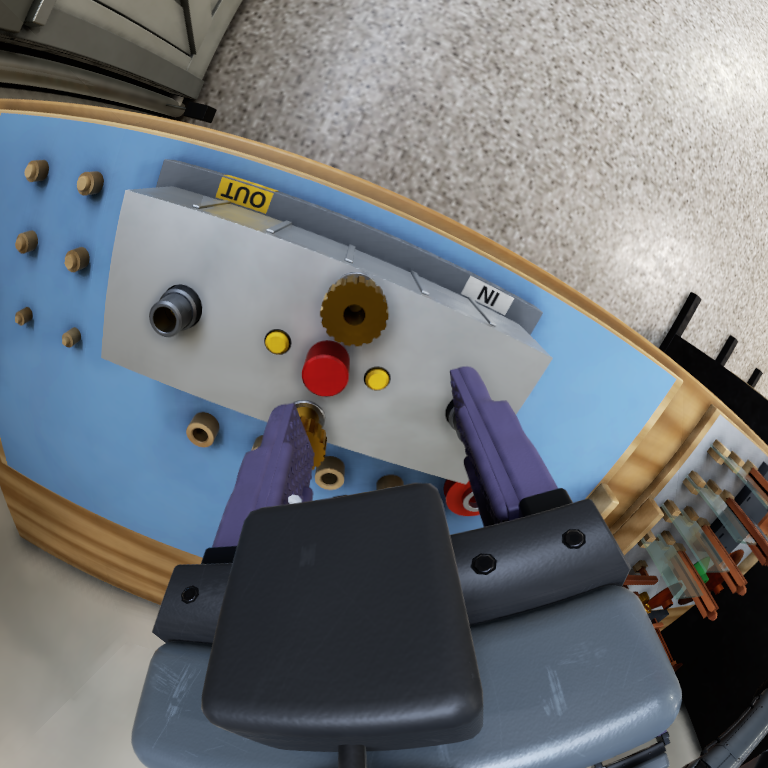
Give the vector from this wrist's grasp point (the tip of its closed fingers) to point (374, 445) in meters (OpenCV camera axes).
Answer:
(-0.003, 0.023, 0.060)

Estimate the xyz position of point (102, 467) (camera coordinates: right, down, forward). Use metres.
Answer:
(-0.287, 0.085, 0.308)

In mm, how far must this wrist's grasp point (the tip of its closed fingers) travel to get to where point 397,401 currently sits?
47

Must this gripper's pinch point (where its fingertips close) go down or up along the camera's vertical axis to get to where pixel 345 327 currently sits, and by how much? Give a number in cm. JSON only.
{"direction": "up", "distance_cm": 3.5}

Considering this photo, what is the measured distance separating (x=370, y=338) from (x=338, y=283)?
1.01 inches

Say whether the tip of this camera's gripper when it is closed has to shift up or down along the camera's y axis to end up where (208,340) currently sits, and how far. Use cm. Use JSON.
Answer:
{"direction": "up", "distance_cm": 3.5}

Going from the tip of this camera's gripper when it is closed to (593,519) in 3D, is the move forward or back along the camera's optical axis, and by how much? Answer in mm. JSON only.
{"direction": "back", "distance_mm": 95}

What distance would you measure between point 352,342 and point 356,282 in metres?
0.025

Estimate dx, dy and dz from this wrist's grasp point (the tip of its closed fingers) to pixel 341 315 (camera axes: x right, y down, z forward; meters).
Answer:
(-0.014, -0.040, -0.010)

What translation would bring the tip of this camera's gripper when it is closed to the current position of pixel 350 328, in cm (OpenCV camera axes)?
(-1.1, -3.5, -0.7)

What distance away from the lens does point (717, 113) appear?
2.452 ft

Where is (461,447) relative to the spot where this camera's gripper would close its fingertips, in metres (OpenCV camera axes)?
(0.049, 0.025, 0.064)

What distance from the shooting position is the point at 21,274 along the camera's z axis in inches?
8.22

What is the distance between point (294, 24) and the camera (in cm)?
68.0

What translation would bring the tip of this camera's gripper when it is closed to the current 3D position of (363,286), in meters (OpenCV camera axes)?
(-0.005, -0.050, -0.015)

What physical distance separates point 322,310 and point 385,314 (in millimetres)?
25

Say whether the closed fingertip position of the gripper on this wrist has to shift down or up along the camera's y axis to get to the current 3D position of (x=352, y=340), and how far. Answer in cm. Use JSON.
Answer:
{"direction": "up", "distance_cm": 3.0}

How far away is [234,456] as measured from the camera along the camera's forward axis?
0.304 meters

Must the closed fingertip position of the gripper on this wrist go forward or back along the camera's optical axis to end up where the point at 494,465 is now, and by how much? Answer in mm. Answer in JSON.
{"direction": "back", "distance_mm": 60}

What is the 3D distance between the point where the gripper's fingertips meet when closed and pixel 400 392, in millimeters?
46
